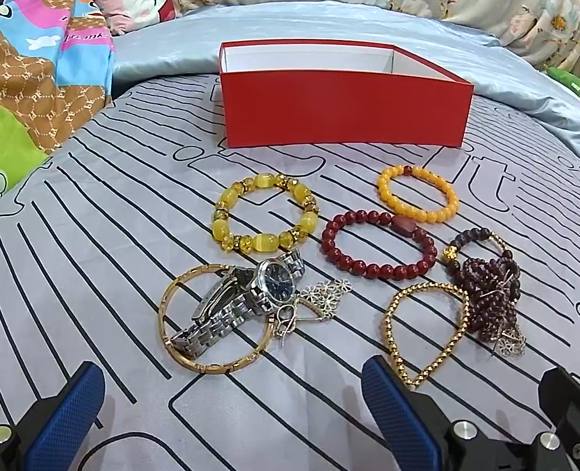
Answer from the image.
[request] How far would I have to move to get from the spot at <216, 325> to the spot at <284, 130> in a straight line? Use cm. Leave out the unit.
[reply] 17.9
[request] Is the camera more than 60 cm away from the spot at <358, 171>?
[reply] No.
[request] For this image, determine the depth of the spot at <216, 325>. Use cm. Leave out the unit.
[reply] 14.3
